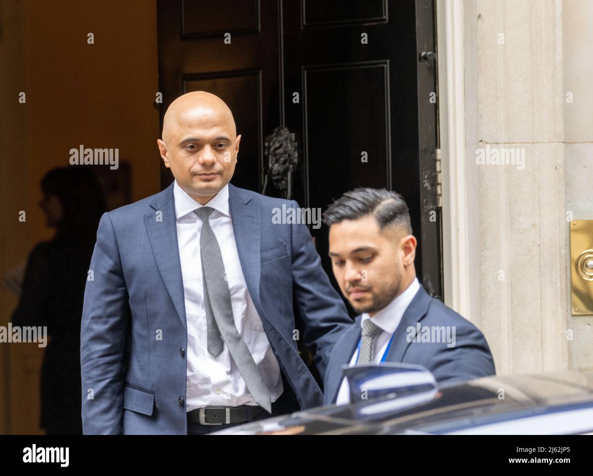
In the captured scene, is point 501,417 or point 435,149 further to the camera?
point 435,149

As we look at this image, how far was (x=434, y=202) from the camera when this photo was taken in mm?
9680

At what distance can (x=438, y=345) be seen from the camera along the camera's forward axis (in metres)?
4.95

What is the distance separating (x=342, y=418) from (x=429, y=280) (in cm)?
578

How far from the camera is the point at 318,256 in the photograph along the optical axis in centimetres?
704

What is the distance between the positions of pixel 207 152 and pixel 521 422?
10.6ft

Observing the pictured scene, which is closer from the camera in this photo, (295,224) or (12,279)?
(295,224)

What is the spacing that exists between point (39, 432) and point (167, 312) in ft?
17.5

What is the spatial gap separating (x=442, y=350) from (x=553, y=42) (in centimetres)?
470

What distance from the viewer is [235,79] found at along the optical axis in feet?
35.7

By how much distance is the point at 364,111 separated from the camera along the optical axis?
10.1 m

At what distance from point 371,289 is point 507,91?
426 cm

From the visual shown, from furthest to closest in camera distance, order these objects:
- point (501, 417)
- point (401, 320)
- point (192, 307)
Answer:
point (192, 307) → point (401, 320) → point (501, 417)

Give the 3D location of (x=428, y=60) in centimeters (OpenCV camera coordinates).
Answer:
(78, -106, 973)

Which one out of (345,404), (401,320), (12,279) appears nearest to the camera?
(345,404)

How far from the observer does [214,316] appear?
6.56m

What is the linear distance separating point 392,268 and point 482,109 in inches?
163

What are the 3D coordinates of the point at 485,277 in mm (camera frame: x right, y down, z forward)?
(1079, 225, 9328)

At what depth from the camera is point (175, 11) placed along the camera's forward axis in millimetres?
11148

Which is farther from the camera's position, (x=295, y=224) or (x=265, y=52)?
(x=265, y=52)

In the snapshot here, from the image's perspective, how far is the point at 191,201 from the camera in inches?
273

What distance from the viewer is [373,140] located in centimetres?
1010

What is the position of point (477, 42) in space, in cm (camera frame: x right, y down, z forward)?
(103, -111, 927)
